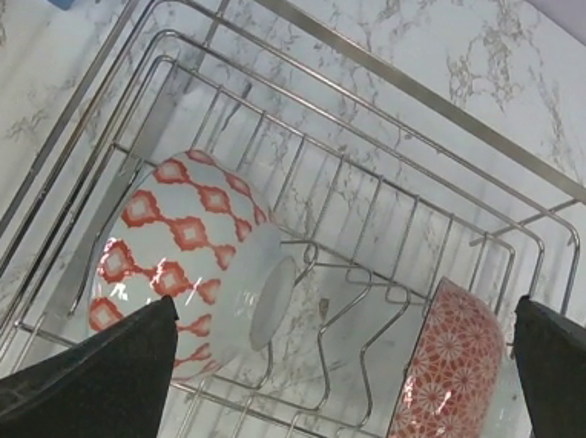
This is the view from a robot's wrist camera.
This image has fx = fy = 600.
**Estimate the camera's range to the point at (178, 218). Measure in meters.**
0.253

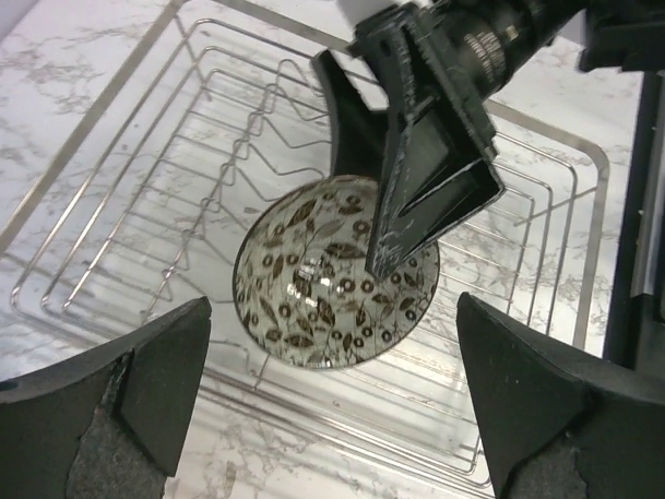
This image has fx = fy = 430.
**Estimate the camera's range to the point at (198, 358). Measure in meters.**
0.136

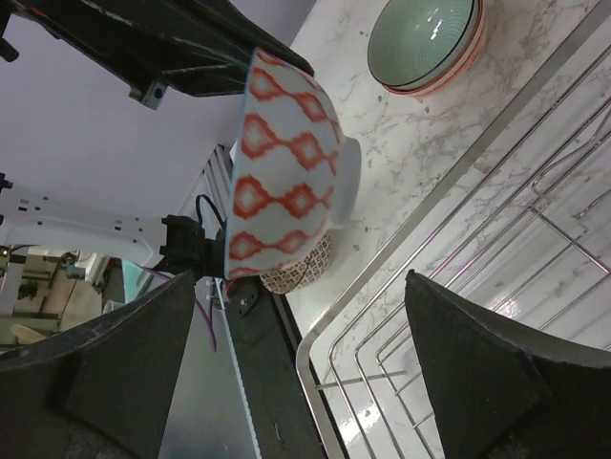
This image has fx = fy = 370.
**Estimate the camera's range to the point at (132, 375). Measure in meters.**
0.096

